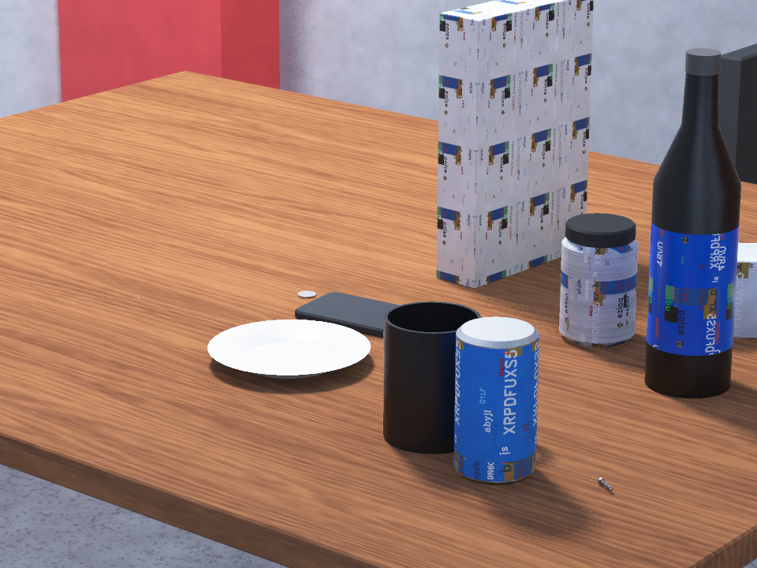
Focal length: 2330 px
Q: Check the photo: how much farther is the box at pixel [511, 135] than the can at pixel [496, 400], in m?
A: 0.49 metres
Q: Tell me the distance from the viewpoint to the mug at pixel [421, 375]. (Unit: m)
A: 1.90 metres
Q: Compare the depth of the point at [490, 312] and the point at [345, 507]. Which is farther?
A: the point at [490, 312]
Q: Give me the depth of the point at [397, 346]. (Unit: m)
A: 1.90 metres
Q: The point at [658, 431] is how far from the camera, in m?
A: 1.97 metres
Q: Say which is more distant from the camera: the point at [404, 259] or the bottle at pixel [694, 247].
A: the point at [404, 259]
